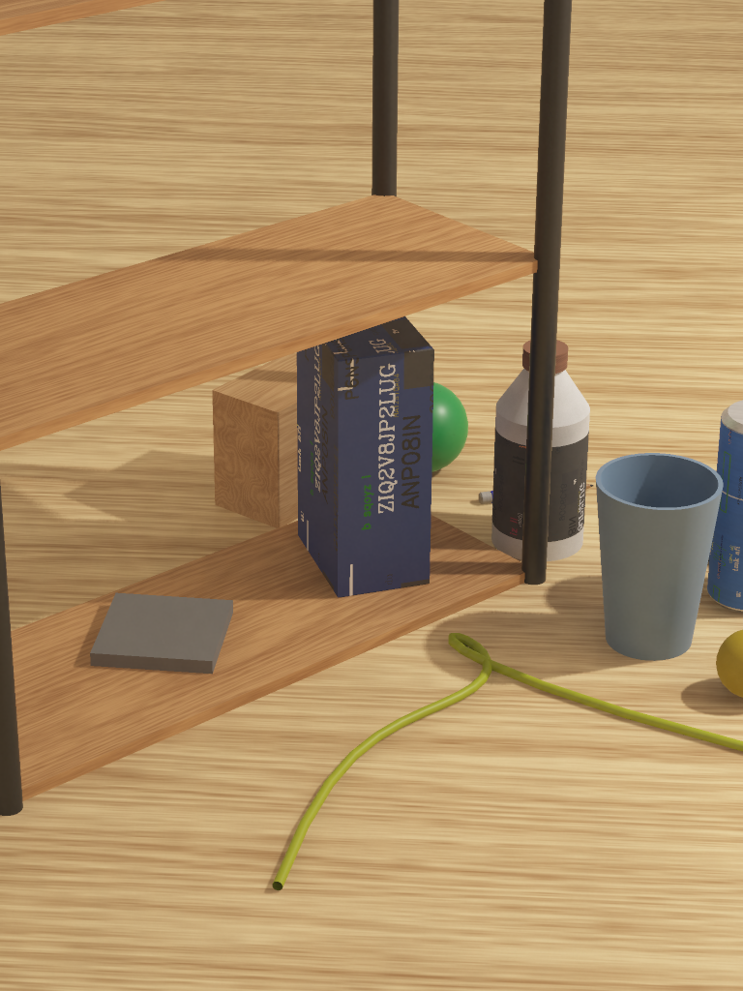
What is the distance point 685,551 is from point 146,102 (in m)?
1.212

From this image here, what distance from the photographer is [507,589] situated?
5.281 ft

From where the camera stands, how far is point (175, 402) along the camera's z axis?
6.136 feet

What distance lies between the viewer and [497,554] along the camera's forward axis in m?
1.638

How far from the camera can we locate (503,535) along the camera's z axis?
1.649 m

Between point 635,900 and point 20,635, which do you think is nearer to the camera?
point 635,900

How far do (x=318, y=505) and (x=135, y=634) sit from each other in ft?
0.517

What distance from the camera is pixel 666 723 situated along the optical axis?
1.455 metres

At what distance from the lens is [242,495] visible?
5.563 ft

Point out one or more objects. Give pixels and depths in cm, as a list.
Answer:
- box (367, 458): 154.3 cm

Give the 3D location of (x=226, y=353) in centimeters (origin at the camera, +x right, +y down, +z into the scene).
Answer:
(-8.2, -8.1, 138.3)

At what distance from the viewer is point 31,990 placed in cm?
123.5

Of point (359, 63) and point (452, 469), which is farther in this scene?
point (359, 63)

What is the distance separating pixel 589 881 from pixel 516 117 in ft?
4.320

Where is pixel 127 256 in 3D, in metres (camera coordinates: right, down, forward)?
(-0.215, -0.210, 2.140)

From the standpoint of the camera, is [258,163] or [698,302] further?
[258,163]

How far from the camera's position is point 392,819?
137.3 centimetres

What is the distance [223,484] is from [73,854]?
1.382ft
